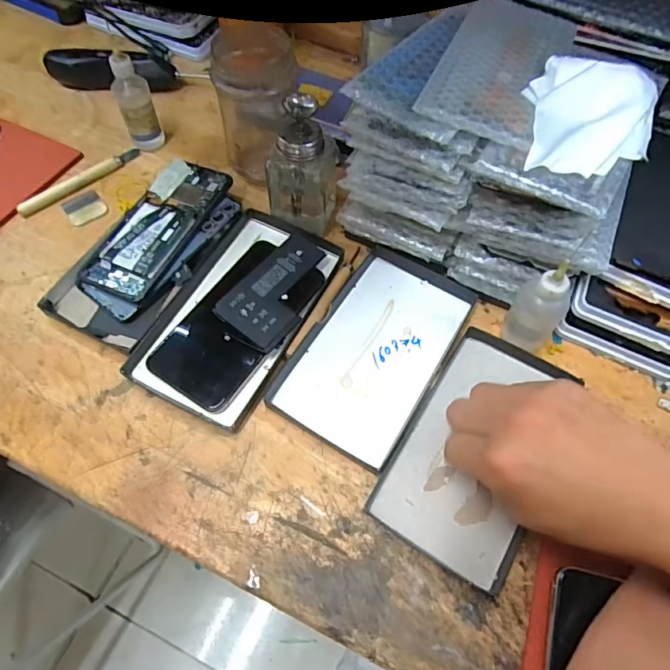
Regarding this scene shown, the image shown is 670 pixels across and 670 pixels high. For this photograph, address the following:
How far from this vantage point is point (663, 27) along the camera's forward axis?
1.196 feet

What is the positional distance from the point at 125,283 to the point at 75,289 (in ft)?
0.151

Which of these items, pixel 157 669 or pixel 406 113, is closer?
pixel 406 113

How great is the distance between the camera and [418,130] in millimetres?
326

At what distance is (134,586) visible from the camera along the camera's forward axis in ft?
2.900

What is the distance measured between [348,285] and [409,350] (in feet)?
0.260

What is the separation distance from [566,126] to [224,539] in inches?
14.07

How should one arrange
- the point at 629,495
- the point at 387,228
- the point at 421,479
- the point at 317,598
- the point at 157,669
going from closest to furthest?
the point at 629,495, the point at 317,598, the point at 421,479, the point at 387,228, the point at 157,669

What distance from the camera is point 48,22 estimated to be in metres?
0.566

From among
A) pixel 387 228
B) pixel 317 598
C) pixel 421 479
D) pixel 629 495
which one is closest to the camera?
pixel 629 495

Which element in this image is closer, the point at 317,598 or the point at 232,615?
the point at 317,598

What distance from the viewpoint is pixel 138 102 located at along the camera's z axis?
444 millimetres

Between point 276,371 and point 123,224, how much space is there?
0.199 metres

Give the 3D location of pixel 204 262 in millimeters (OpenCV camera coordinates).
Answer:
(-115, -64, 409)

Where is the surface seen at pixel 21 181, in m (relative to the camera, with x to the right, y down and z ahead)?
(-0.310, -0.151, 0.458)

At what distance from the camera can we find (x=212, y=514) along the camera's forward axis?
1.055ft

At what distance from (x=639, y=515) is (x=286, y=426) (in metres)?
0.225

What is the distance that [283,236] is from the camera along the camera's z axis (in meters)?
0.425

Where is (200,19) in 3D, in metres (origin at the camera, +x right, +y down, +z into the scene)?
(-0.158, -0.373, 0.547)

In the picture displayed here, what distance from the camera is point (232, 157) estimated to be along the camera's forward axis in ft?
1.507

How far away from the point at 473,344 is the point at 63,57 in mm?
523

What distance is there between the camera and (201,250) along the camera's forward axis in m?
0.412
